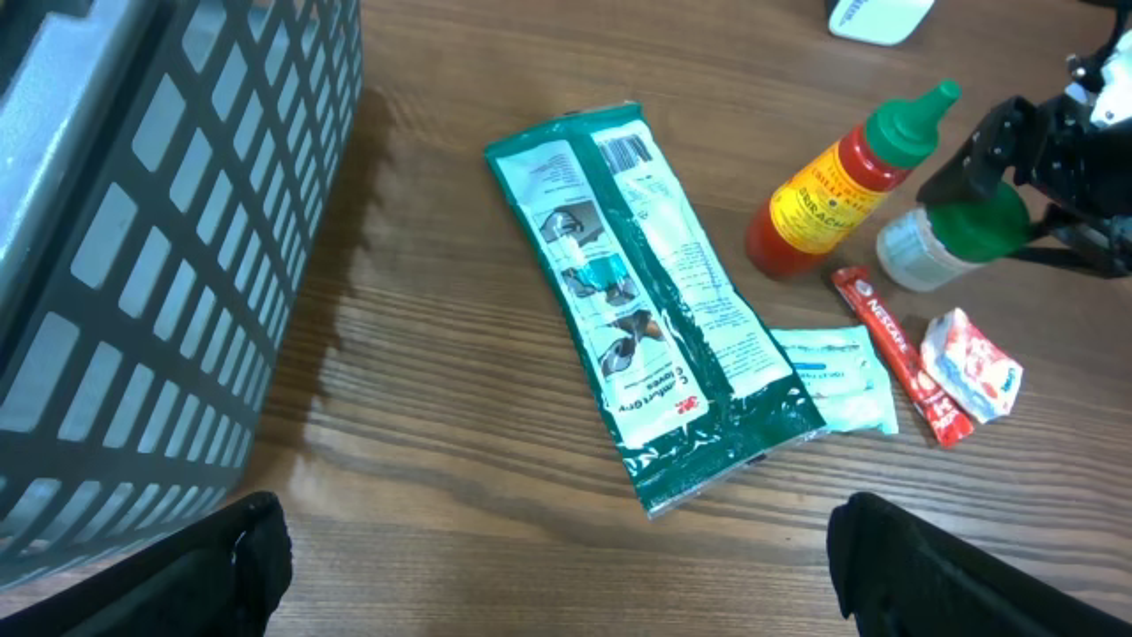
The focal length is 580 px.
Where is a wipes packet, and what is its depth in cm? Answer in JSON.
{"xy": [697, 388], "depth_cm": 37.8}
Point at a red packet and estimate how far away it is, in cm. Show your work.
Location: (948, 422)
Edge pixels: (841, 270), (959, 438)
Size in pixels = sqrt((959 - 841)**2 + (438 - 270)**2) = 205 px
True size ~ 15.2 cm
Depth = focal length * true size / size in pixels = 580 * 15.2 / 205 = 43.0 cm
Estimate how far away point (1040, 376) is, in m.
0.469
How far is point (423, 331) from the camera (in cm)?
39.2
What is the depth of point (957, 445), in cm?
43.4
